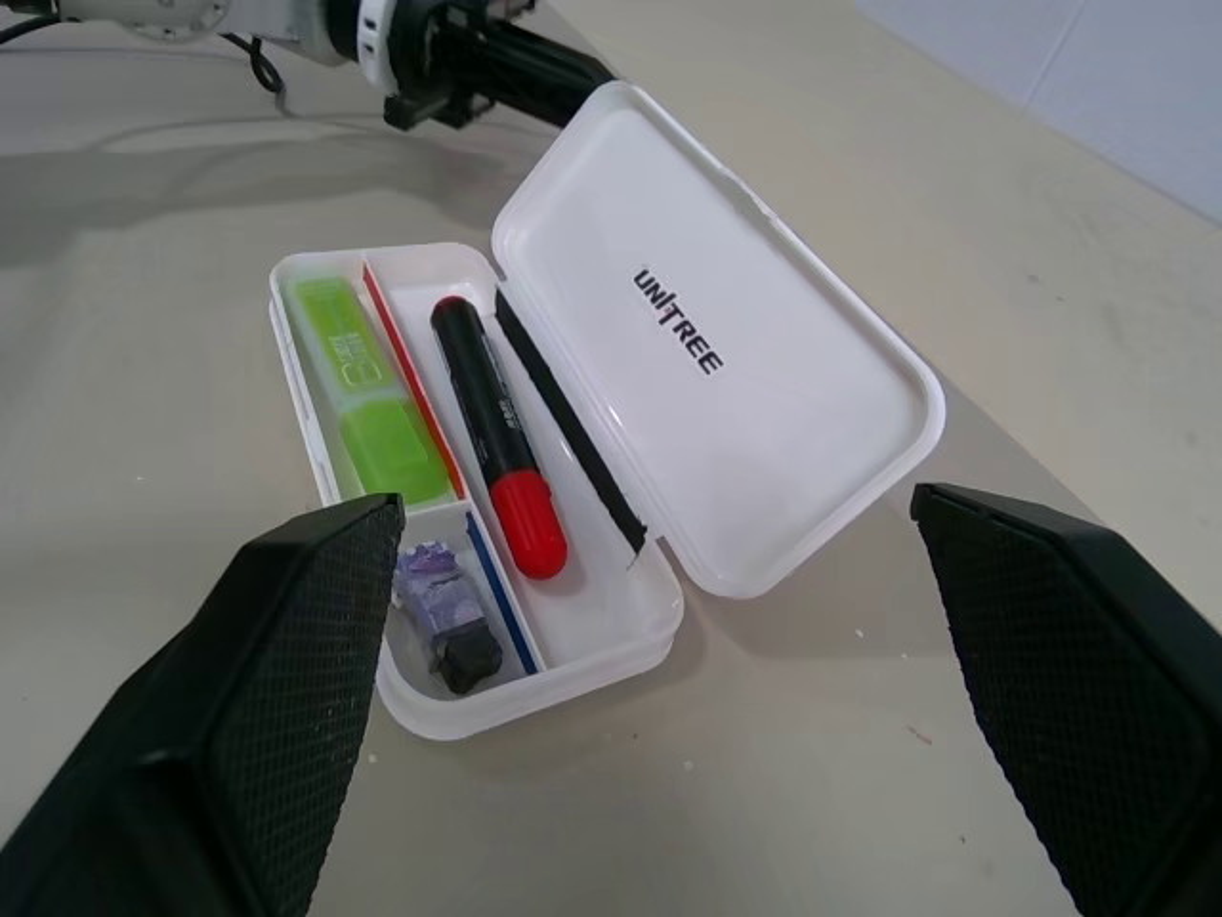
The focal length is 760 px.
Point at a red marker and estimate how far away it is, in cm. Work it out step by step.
Location: (501, 446)
Edge pixels: (474, 447), (522, 429)
Span in the image = √((522 − 474)² + (447 − 429)²) = 51 px
Real span ≈ 1.8 cm
Depth = focal length × real span ÷ span in the image = 760 × 1.8 ÷ 51 = 26.8 cm
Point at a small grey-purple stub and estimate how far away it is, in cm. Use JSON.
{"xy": [442, 621], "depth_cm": 21.4}
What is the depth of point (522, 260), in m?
0.325
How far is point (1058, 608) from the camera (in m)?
0.071
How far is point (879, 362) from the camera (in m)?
0.221
